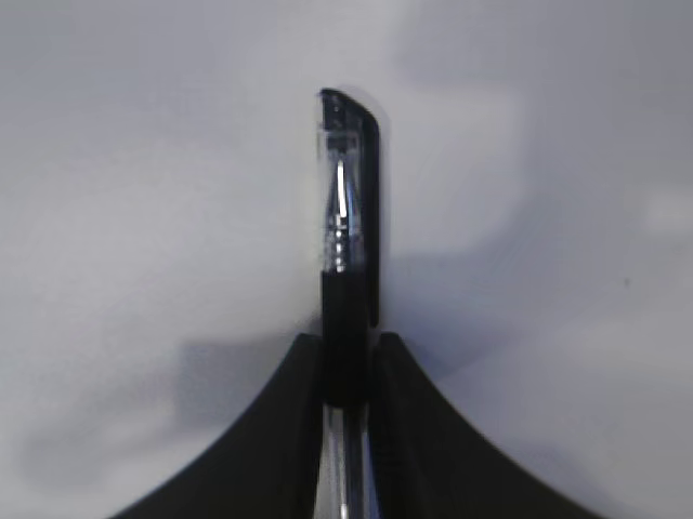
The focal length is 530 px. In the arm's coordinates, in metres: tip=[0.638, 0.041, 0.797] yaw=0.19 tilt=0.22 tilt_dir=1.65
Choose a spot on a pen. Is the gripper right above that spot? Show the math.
Pen: pixel (349, 261)
Spot straight below the gripper: (343, 350)
Error right in the image ≈ 0.000 m
Error up in the image ≈ 0.022 m
Image right, in the arm's axes = (cos(yaw), sin(yaw)) = (cos(0.19), sin(0.19)) = (0.982, 0.189)
Image up, in the arm's axes = (-sin(yaw), cos(yaw)) = (-0.189, 0.982)
Move = error right × image right + error up × image up = 0.000 × (0.982, 0.189) + 0.022 × (-0.189, 0.982) = (-0.004, 0.022) m
Goal = tip + move = (0.638, 0.041) + (-0.004, 0.022) = (0.634, 0.063) m
Length of the move = √((-0.004)² + 0.022²) = 0.022 m
Lined up (within 0.02 m)? 0.022 ≥ 0.02, so no
